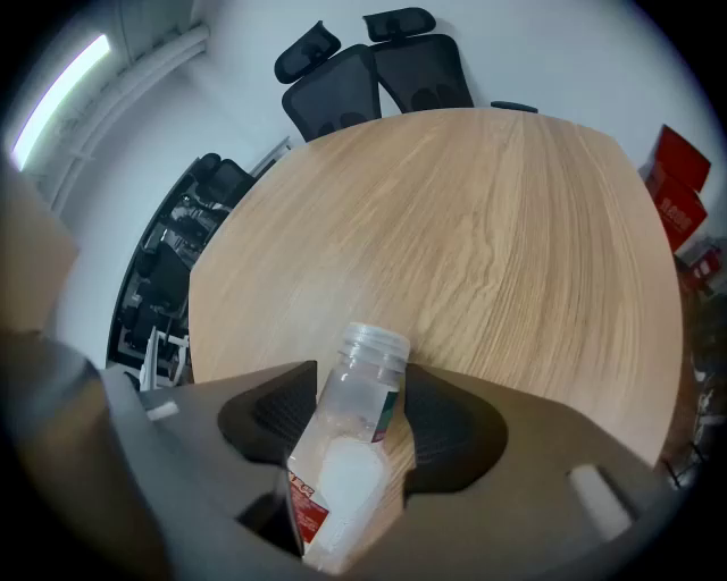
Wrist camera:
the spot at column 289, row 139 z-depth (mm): 1088
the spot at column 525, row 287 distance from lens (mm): 77
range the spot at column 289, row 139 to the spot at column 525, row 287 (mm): 1758
